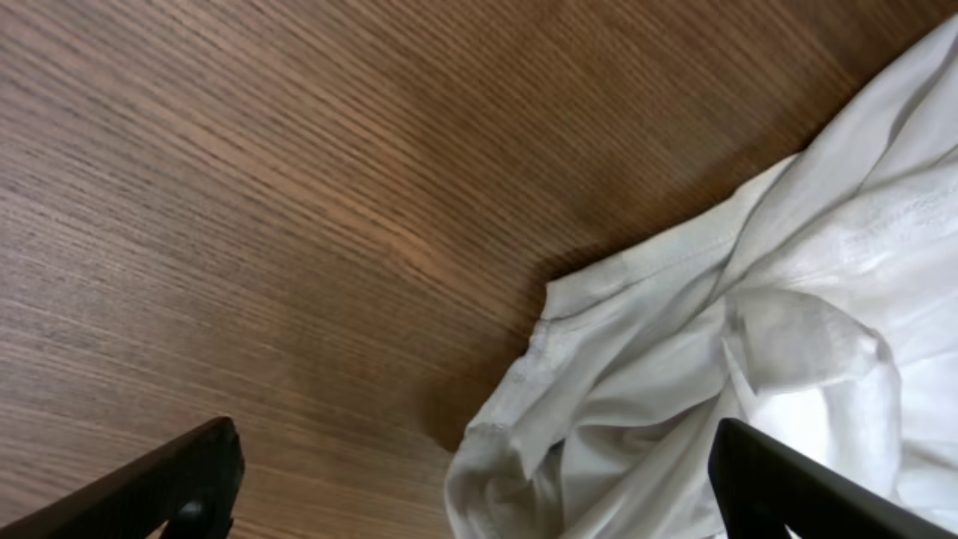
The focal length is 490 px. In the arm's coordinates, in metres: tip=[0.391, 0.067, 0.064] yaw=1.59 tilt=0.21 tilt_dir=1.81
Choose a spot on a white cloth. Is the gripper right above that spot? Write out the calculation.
White cloth: at (770, 319)
Spot straight below the gripper: (430, 281)
Gap right in the picture ≈ 0.113 m
Gap up in the picture ≈ -0.011 m
Picture right, in the arm's axes = (cos(yaw), sin(yaw)) = (cos(1.59), sin(1.59)) = (-0.019, 1.000)
Picture up, in the arm's axes = (-sin(yaw), cos(yaw)) = (-1.000, -0.019)
Move = gap right × picture right + gap up × picture up = 0.113 × (-0.019, 1.000) + (-0.011) × (-1.000, -0.019) = (0.009, 0.113) m
Goal = tip + move = (0.391, 0.067) + (0.009, 0.113) = (0.400, 0.180) m
Length of the move = √(0.009² + 0.113²) = 0.113 m
Lined up (within 0.02 m)? 0.113 ≥ 0.02, so no
